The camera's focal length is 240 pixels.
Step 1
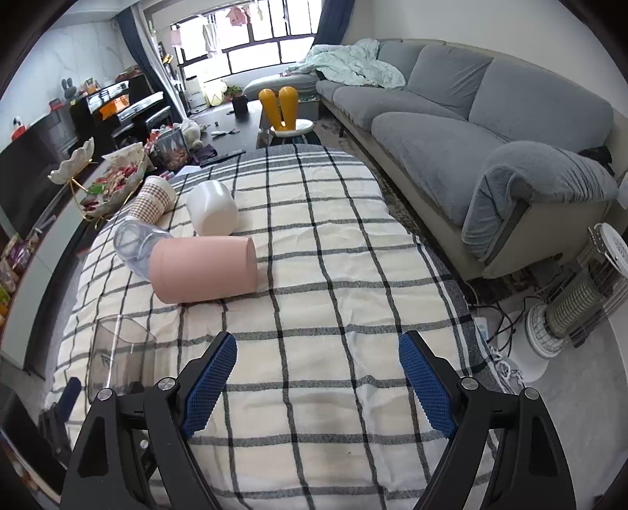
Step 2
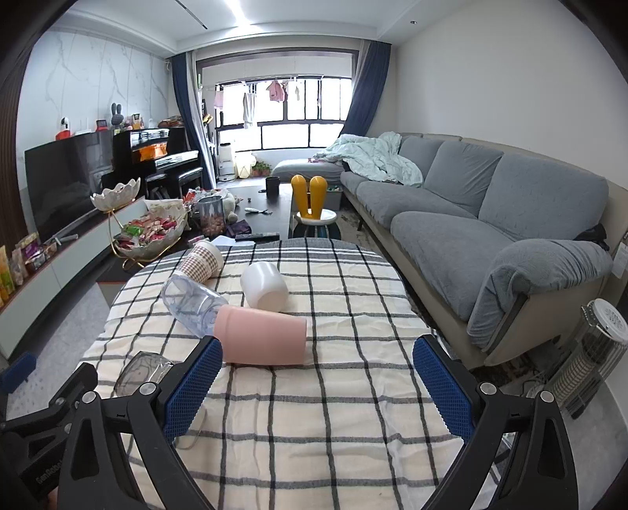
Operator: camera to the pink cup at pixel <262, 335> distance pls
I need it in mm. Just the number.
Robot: 260
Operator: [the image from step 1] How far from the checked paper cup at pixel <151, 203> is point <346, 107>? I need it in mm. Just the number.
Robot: 1247
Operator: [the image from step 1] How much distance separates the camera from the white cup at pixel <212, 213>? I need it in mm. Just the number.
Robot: 275
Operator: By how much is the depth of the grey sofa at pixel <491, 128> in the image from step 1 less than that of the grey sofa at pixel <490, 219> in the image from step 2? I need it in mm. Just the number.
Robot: 289
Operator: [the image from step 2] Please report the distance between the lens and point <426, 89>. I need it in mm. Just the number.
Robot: 1948
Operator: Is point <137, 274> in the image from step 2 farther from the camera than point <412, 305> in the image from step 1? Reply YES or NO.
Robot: YES
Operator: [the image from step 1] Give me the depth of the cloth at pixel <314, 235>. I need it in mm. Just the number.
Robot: 303
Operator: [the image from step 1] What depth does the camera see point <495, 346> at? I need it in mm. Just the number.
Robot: 585
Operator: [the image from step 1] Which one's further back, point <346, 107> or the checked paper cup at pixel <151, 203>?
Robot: point <346, 107>
